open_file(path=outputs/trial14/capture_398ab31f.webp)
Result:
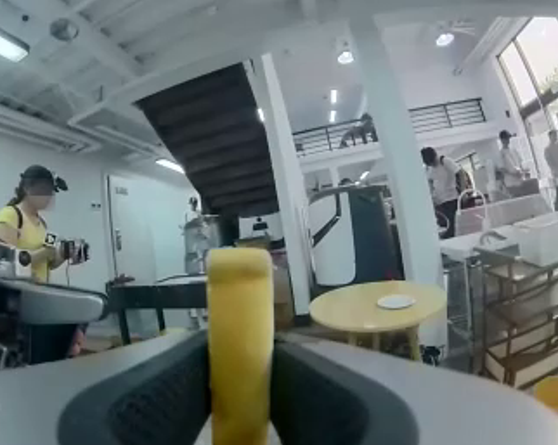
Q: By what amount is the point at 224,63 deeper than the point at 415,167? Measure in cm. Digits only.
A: 40
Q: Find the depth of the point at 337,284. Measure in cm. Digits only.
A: 217
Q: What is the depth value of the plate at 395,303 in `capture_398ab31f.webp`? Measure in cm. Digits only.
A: 101
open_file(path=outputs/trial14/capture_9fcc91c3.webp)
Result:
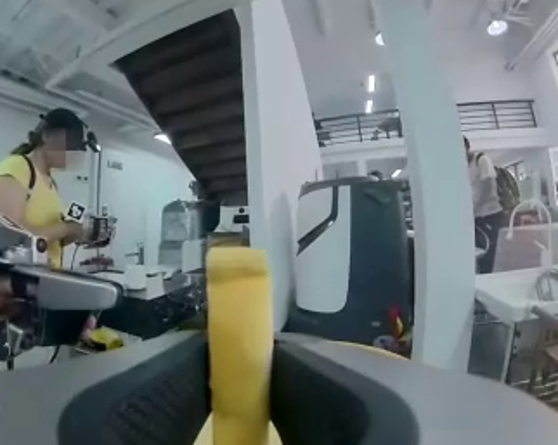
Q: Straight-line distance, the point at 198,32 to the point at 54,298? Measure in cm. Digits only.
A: 231
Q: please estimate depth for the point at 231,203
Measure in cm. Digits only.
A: 230
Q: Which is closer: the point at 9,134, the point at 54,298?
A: point at 54,298
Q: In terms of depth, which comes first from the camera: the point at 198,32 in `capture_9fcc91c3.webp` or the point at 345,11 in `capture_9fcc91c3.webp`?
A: point at 198,32 in `capture_9fcc91c3.webp`
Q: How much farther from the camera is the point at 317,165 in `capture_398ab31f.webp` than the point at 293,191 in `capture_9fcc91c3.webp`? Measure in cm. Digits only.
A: 473
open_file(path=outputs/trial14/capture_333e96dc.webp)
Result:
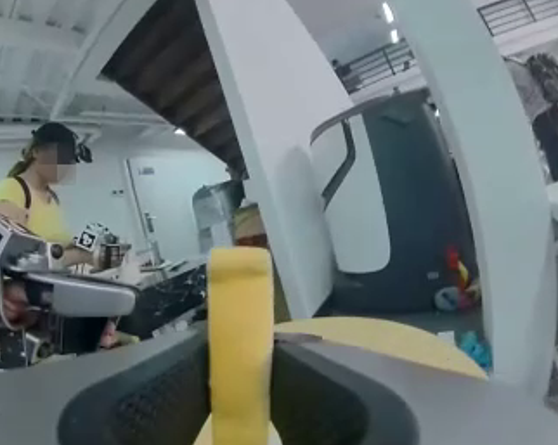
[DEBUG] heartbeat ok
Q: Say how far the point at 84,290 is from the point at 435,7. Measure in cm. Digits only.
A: 99
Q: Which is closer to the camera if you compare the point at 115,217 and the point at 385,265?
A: point at 385,265
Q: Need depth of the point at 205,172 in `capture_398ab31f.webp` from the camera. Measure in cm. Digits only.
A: 342
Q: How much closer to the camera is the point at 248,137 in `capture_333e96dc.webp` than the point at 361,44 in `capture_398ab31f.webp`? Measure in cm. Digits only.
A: 52
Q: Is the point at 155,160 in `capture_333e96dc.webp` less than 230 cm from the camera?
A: No.
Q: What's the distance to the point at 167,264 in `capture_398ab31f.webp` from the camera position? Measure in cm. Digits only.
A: 468
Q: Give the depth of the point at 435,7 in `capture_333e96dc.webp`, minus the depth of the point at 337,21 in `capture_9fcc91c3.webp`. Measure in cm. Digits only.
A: -380
